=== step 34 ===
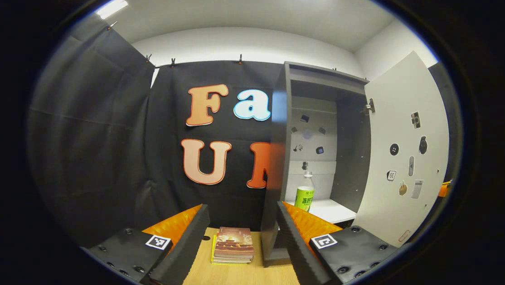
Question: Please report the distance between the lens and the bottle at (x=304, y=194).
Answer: 17.6 inches

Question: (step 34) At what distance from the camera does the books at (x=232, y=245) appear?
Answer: 19.7 inches

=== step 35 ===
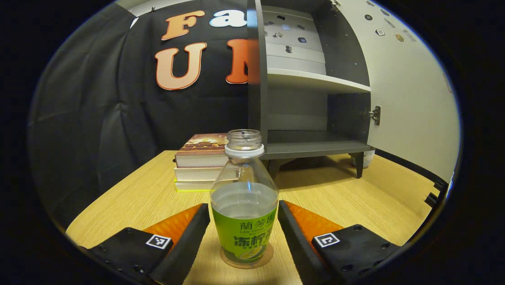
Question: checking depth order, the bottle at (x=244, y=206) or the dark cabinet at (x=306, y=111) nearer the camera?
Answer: The bottle

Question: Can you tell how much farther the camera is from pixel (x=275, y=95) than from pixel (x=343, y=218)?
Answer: 11.7 inches

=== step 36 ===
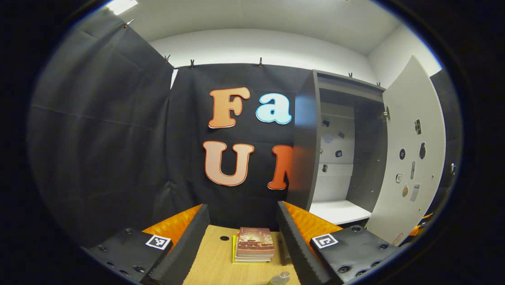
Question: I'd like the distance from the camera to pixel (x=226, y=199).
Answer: 34.9 inches

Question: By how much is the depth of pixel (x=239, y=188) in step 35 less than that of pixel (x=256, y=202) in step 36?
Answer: 29.5 inches

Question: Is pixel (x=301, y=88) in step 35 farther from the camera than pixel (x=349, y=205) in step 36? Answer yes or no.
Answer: No

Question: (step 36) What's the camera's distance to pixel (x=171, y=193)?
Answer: 32.8 inches

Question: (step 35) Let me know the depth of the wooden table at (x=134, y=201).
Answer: 10.4 inches

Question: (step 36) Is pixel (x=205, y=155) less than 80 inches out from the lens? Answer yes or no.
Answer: Yes

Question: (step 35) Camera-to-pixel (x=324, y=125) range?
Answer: 23.4 inches

